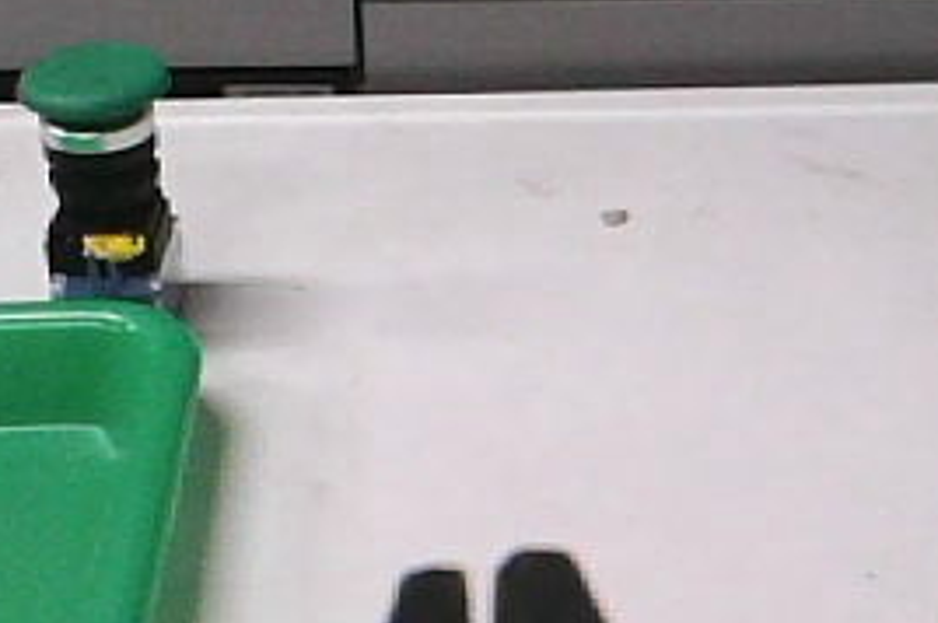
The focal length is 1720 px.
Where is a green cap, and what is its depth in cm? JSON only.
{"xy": [103, 85], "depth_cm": 43.2}
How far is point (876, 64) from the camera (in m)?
0.610
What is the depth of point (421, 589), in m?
0.106
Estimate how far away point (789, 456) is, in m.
0.418
